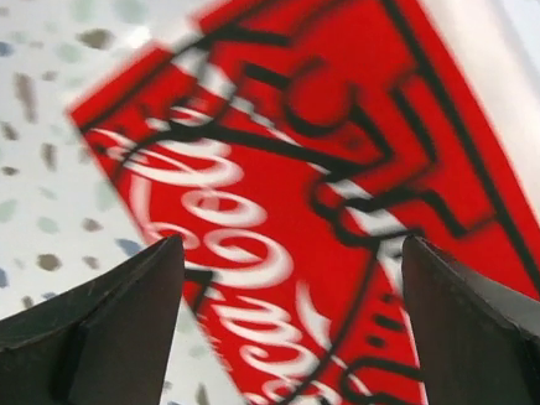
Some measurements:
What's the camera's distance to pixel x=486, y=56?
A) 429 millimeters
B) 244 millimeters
B
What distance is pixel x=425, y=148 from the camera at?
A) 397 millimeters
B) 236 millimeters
B
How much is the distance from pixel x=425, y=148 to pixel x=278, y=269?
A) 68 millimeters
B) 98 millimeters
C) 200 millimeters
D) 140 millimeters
B
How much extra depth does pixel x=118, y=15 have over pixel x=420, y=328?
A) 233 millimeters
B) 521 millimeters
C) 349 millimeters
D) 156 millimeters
D
